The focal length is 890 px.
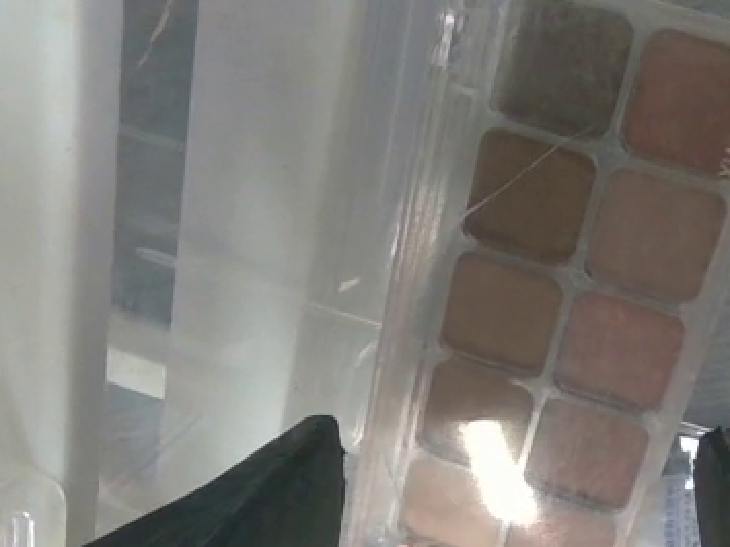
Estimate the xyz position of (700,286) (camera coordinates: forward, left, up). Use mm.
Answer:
(134, -53, -2)

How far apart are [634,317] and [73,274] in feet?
0.269

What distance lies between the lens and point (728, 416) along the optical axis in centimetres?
22.0

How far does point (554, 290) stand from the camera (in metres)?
0.143

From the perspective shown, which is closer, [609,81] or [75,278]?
[75,278]

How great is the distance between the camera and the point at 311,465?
5.10 inches

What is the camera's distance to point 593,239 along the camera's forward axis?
0.138 metres

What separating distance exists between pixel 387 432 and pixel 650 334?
0.169 ft

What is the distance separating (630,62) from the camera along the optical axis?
5.09 inches

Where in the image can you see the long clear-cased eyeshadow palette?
[568, 330]

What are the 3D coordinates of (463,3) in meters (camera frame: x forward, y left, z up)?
(0.135, -0.015, 0.040)

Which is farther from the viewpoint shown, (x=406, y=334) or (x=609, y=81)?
(x=406, y=334)

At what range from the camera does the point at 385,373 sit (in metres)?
0.159

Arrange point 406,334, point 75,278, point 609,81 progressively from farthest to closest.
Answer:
point 406,334 > point 609,81 > point 75,278

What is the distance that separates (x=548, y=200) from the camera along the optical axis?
13.9cm

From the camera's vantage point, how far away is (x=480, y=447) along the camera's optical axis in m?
0.156

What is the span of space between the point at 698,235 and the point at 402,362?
0.056 m
